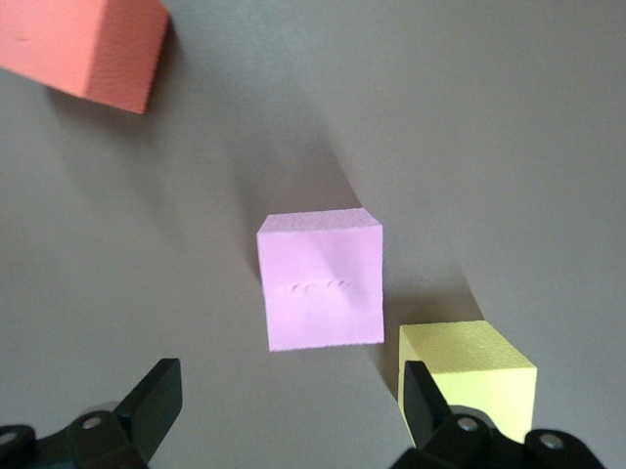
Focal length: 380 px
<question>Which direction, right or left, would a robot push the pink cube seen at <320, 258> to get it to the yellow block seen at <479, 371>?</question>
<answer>right</answer>
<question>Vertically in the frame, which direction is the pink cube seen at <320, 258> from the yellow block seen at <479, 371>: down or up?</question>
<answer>up</answer>
